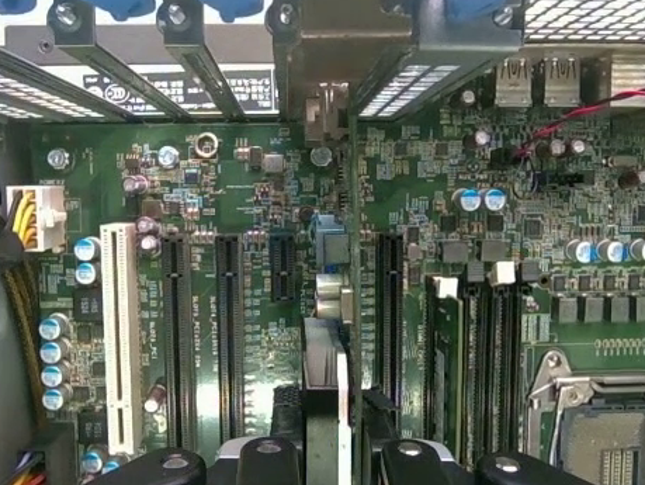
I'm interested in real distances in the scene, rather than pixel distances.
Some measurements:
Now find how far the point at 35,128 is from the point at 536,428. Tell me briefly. roughly 9.0 in
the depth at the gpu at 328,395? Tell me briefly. Roughly 4.9 in from the viewpoint.
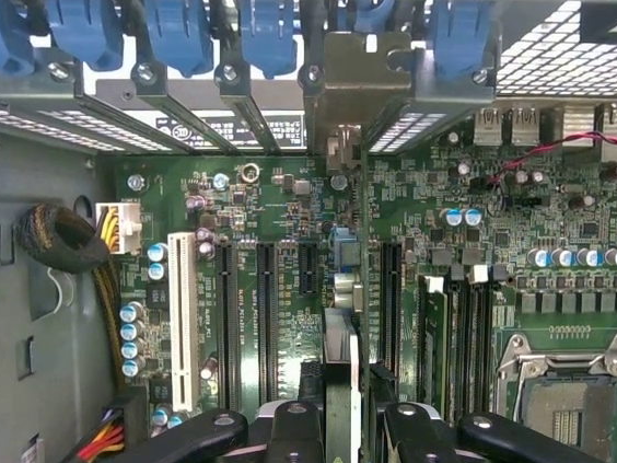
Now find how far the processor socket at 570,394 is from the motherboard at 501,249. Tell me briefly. roughly 3.4 in
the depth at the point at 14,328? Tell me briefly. Roughly 6.1 in from the viewpoint.
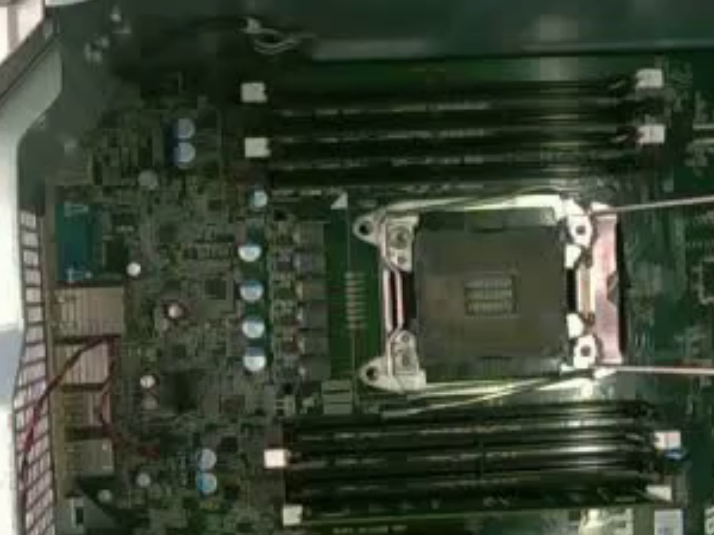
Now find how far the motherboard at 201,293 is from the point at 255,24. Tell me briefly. roughly 4.1 in
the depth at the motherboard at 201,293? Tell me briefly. Roughly 13.9 in from the viewpoint.
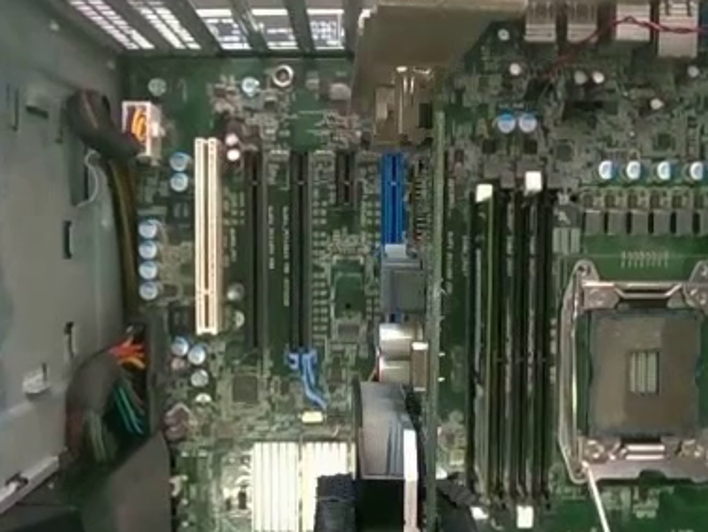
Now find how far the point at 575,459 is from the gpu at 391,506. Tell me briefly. roughly 9.1 in
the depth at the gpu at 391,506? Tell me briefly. Roughly 5.2 in from the viewpoint.
